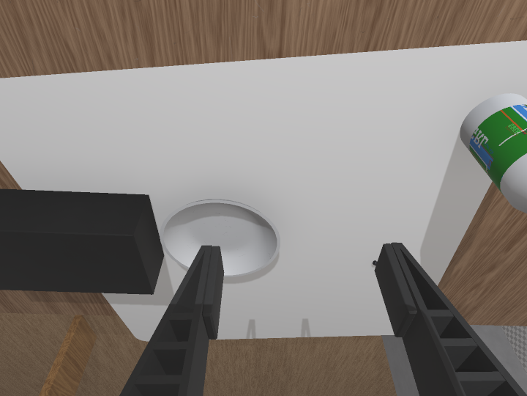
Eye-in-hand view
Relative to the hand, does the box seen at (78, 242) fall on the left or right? left
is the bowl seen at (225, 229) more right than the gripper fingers no
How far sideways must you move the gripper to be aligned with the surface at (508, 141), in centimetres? right: 13 cm
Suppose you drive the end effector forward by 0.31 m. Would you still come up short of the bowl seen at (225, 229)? no
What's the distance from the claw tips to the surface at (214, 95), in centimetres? 14 cm
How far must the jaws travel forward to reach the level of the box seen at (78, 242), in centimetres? 10 cm
